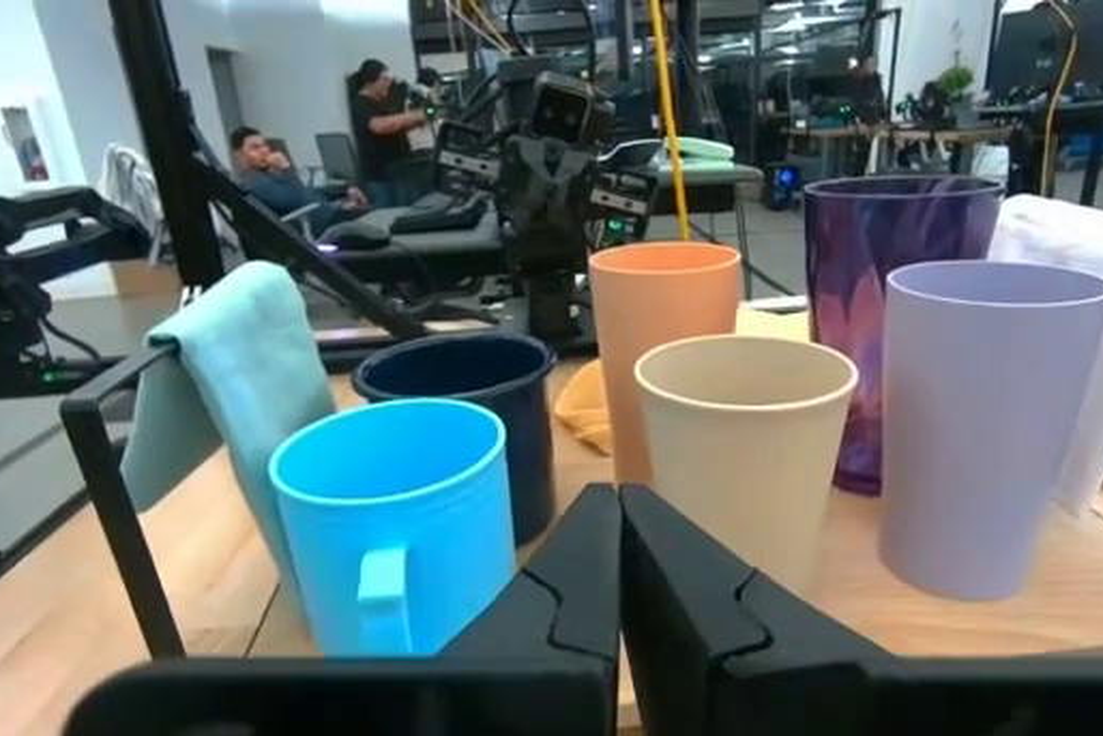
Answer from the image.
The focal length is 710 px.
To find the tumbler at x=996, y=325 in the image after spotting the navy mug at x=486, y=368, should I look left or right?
right
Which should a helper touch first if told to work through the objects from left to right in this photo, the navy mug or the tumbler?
the navy mug
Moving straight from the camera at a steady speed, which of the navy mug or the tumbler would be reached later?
the navy mug
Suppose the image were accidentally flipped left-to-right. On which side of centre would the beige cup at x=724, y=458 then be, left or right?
left
